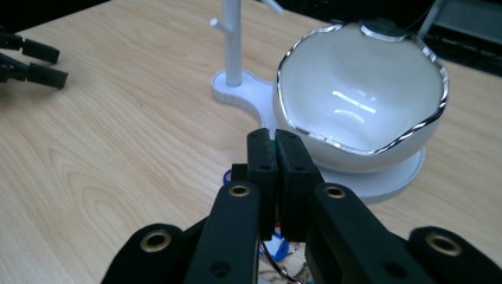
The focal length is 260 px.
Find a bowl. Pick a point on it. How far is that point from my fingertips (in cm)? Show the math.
Where the fingertips would meet: pixel (270, 156), depth ≈ 11.2 cm
Bowl: pixel (361, 85), depth ≈ 25.9 cm
Forward = object depth - fingertip depth = 25.9 - 11.2 = 14.7 cm
Right of the fingertips ≈ 10.3 cm
Down from the fingertips ≈ -6.3 cm
Total distance = √(forward² + right² + down²) = √(14.7² + 10.3² + (-6.3)²) = 19.0 cm
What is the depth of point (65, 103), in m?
0.330
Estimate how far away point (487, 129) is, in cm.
29.3
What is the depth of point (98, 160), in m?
0.269
